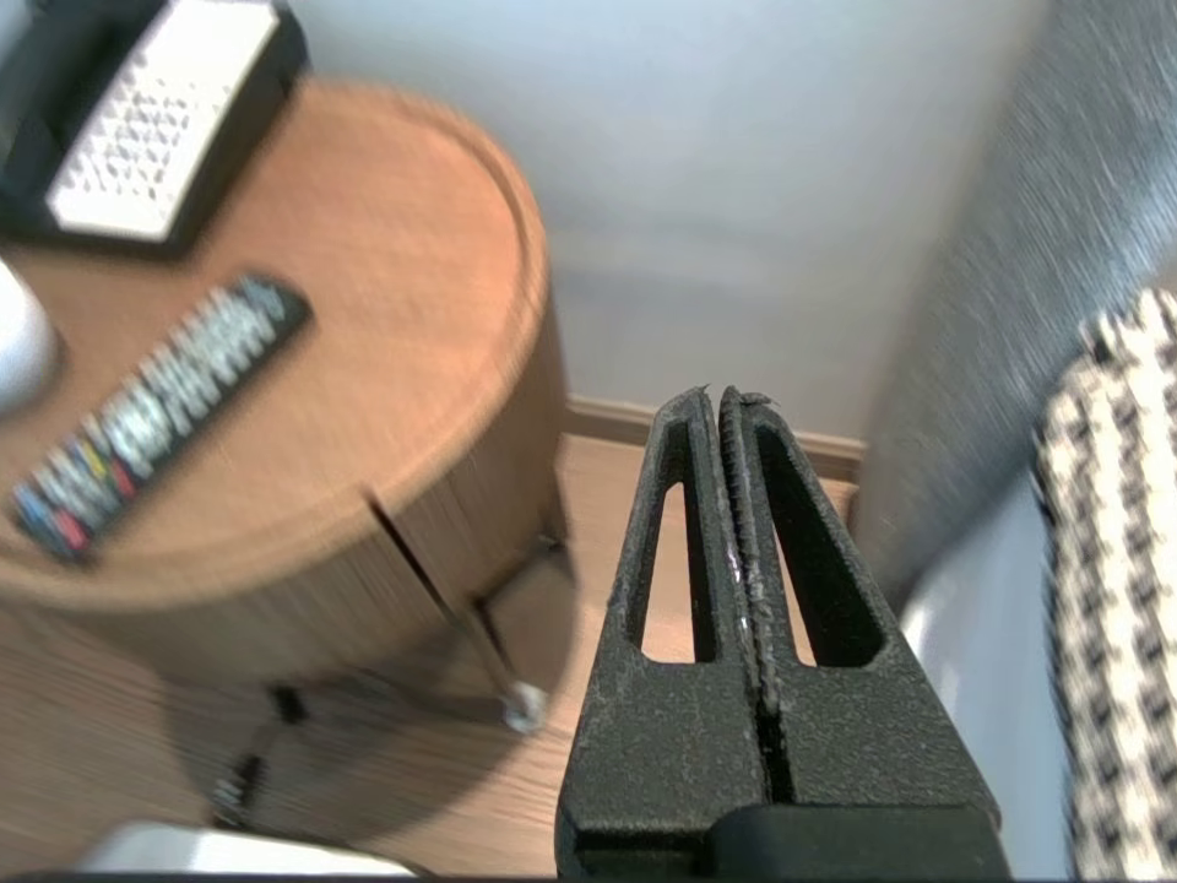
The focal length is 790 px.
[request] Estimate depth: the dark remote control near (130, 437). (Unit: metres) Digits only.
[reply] 0.409
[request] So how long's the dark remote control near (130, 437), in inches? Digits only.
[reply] 7.0
